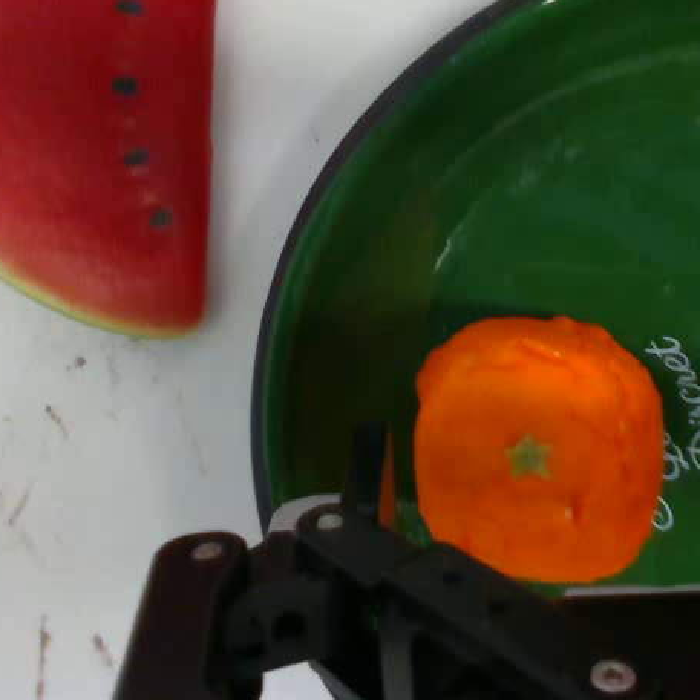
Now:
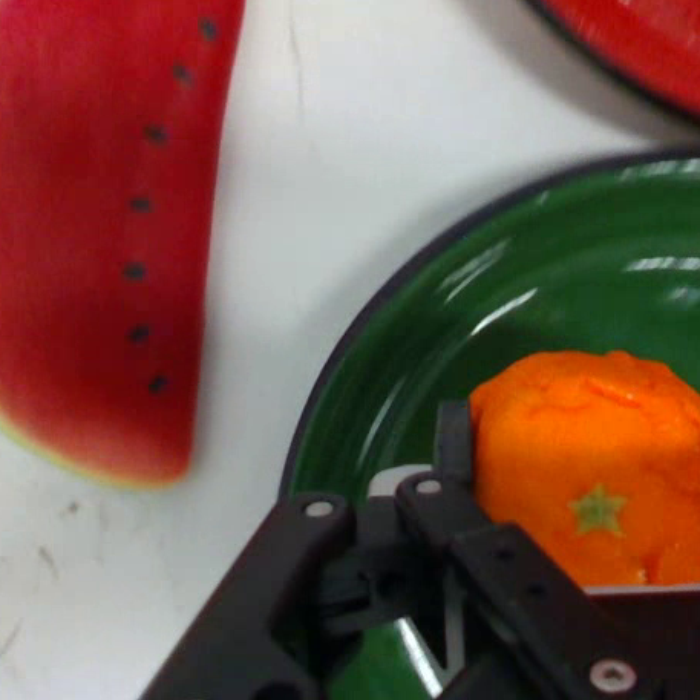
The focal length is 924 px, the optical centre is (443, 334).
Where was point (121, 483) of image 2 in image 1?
[127, 329]
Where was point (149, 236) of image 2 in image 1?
[141, 44]
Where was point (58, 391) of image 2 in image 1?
[49, 222]
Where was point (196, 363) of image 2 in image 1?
[205, 196]
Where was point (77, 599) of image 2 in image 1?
[90, 461]
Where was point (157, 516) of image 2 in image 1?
[171, 370]
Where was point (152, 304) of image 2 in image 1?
[150, 124]
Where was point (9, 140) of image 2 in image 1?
out of view
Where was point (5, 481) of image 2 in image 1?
[3, 335]
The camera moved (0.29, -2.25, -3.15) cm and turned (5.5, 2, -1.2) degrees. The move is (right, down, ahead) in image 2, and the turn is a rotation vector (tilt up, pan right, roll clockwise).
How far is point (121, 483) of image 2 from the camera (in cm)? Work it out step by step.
Match in image 1: (127, 329)
Lens distortion: small
Without the rotation = (127, 329) rotated by (-5.5, -2, 1.2) degrees = (88, 411)
Disparity in y = 411 − 483 = -72 px
Pixels from centre = 411 − 334 = 77 px
Depth = (focal length × move down − pixels from centre × move ahead) ÷ disparity = (924 × (-2.25) − 77 × (-3.15)) ÷ (-72) = (-2079 − (-242.55)) ÷ (-72) = -1836.45 ÷ (-72) = 25.5 cm
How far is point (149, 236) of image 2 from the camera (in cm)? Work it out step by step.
Match in image 1: (141, 44)
Lens distortion: small
Without the rotation = (141, 44) rotated by (-5.5, -2, 1.2) degrees = (118, 130)
Disparity in y = 130 − 236 = -106 px
Pixels from centre = 130 − 334 = -204 px
Depth = (focal length × move down − pixels from centre × move ahead) ÷ disparity = (924 × (-2.25) − (-204) × (-3.15)) ÷ (-106) = (-2079 − 642.6) ÷ (-106) = -2721.6 ÷ (-106) = 25.7 cm
